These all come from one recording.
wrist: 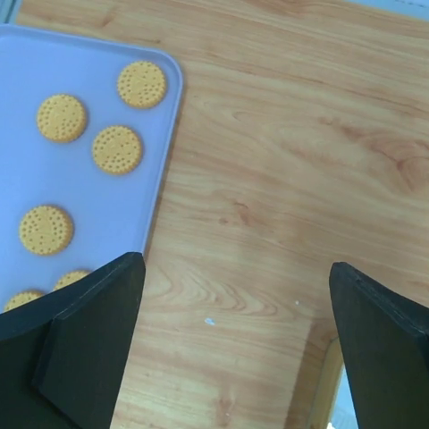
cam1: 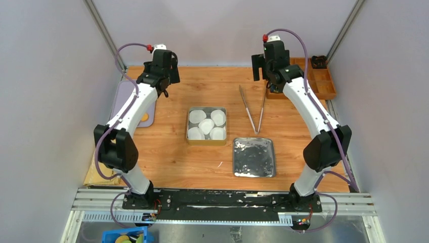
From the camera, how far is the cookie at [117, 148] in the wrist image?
About 378 millimeters.
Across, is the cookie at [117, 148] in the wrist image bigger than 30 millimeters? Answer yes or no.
yes
